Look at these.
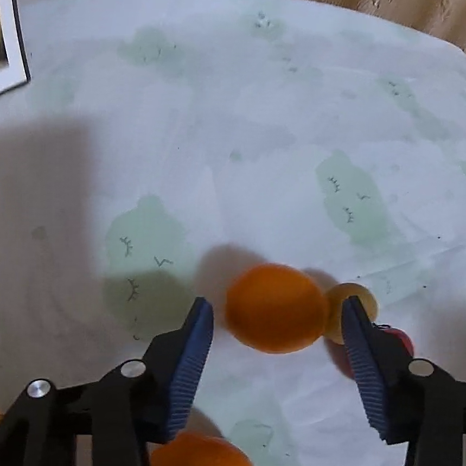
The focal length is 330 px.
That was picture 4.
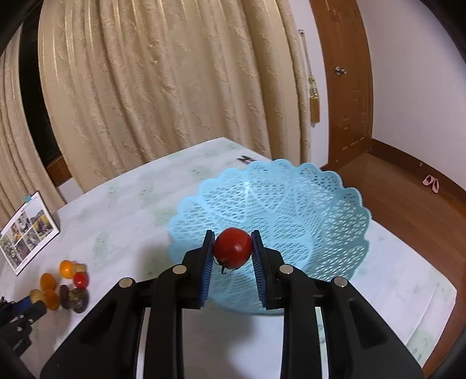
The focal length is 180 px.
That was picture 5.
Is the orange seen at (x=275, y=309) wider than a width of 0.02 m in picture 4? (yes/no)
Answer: Yes
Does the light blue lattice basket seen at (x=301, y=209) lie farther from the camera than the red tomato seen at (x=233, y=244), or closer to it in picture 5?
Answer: Farther
